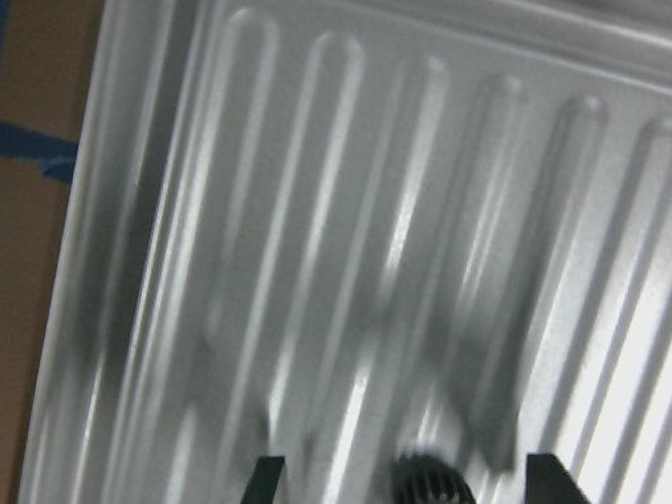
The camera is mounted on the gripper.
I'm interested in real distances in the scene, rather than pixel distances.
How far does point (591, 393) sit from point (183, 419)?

Approx. 4.1 inches.

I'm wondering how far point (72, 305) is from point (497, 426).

Approx. 4.4 inches.

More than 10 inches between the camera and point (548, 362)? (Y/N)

N.

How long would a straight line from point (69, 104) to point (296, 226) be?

Approx. 2.4 inches.

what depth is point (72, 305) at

Approx. 6.1 inches.

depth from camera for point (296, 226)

Approx. 5.9 inches.

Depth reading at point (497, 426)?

Approx. 6.1 inches.

